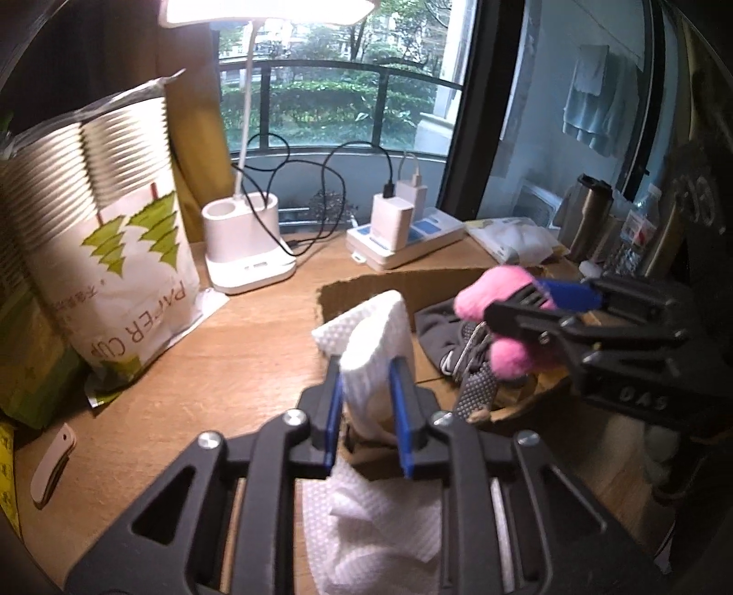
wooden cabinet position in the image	wooden cabinet not found
lens-to-tabletop near 256,348 distance	23.4 centimetres
